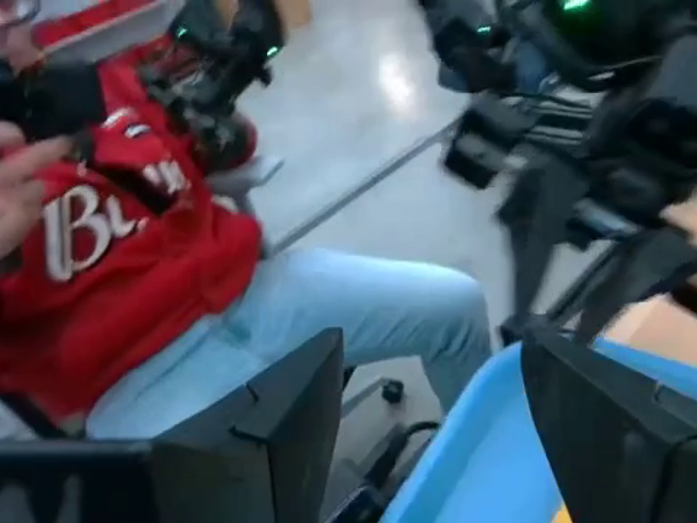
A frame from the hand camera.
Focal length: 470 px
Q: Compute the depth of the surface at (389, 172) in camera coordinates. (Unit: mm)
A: Estimated at 2358 mm.
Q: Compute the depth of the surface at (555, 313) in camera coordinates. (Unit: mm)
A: Estimated at 362 mm.
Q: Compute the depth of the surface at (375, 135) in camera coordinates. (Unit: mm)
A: Estimated at 2744 mm.
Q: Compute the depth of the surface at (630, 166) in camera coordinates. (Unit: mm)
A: Estimated at 213 mm.
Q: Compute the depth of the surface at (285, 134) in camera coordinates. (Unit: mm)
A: Estimated at 3242 mm.
